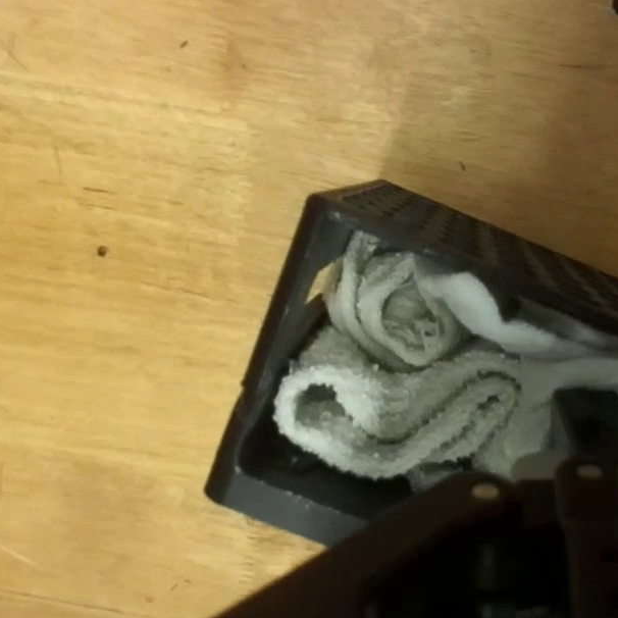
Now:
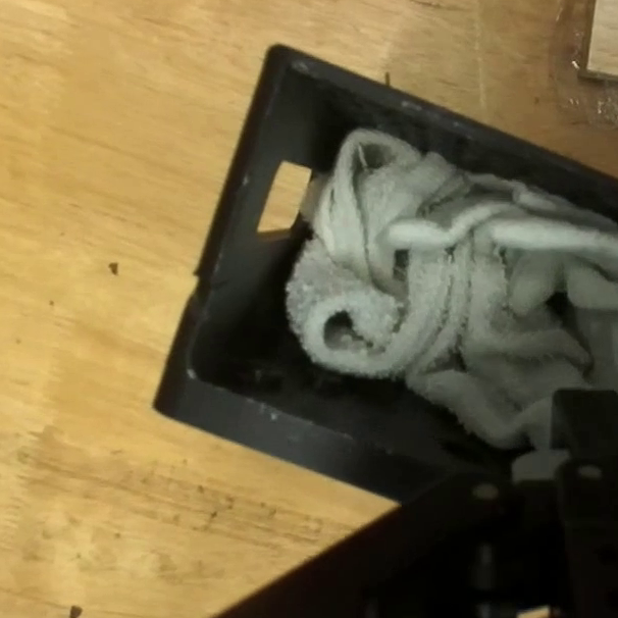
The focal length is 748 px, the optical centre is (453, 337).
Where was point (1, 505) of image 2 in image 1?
[236, 564]
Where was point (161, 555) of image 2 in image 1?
hidden
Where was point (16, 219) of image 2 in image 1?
[222, 314]
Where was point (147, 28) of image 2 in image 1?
[321, 127]
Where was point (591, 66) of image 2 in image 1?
out of view
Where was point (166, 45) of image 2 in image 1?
[340, 140]
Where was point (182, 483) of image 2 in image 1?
hidden
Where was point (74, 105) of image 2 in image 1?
[263, 206]
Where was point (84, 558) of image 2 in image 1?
hidden
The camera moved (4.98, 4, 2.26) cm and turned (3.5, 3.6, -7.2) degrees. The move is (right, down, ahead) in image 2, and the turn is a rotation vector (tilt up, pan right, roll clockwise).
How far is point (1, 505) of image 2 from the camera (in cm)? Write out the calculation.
Same point in image 1: (236, 564)
Lens distortion: small
With the camera's turn undone = (236, 564) rotated by (-3.5, -3.6, 7.2) degrees = (148, 587)
Parallax in x = 148 - 1 = 147 px
Pixels from centre = 148 - 453 = -305 px
Depth = (focal length × move right - pixels from centre × move ahead) / parallax = (748 × 4.98 - (-305) × 2.26) / 147 = (3725.04 - (-689.3)) / 147 = 4414.34 / 147 = 30.0 cm
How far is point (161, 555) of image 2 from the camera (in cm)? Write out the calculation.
Same point in image 1: hidden, so can't triangulate
Depth by eye ≈ 30.3 cm
